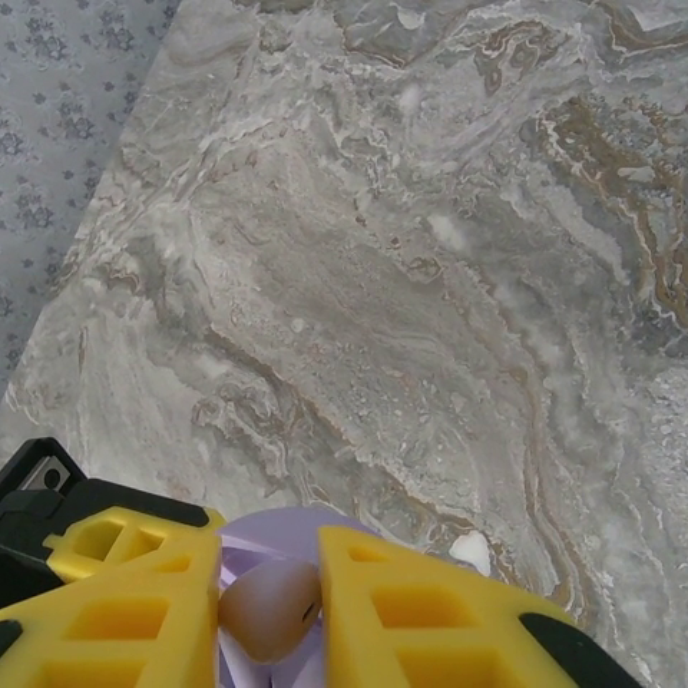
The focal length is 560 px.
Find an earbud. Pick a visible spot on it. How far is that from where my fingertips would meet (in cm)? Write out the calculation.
Where the fingertips would meet: pixel (269, 556), depth: about 9.3 cm
Earbud: pixel (271, 605), depth: about 8.5 cm
Ahead = object depth - fingertip depth = 8.5 - 9.3 = -0.8 cm
Right of the fingertips: about 0.0 cm
Down from the fingertips: about 0.4 cm
Total distance = sqrt(ahead^2 + right^2 + down^2) = sqrt((-0.8)^2 + 0.0^2 + 0.4^2) = 0.9 cm
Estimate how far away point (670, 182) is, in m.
0.265
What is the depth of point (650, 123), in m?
0.278
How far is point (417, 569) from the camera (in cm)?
7.4
